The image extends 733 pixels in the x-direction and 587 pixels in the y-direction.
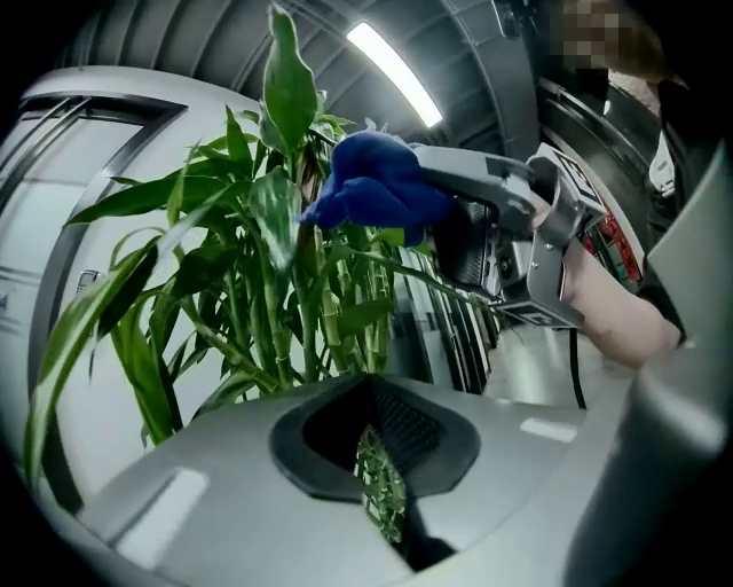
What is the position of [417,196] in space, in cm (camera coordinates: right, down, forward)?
(3.7, -6.9, 11.5)

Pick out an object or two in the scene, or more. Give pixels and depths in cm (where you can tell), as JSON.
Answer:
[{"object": "cloth", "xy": [379, 188], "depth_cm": 10.9}, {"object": "plant", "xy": [263, 288]}]

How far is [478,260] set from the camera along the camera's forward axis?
147 millimetres

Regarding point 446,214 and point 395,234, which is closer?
point 446,214

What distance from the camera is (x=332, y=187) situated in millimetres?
119

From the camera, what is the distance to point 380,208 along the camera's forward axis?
0.116m

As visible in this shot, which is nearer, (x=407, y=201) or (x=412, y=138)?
(x=407, y=201)

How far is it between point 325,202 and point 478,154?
0.124 m

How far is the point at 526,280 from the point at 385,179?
0.126 meters

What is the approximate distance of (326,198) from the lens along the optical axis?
0.123 m

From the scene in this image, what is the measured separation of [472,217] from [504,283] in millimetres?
70

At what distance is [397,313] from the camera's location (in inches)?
53.37

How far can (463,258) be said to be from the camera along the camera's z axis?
0.151 m

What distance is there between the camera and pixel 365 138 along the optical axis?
9.7 centimetres

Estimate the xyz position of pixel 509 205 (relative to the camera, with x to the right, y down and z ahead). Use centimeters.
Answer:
(11.2, -6.7, 10.6)

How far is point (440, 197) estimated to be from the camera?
0.386 ft

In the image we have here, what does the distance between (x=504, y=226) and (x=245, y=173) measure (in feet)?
1.386

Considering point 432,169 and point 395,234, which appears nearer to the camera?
point 432,169
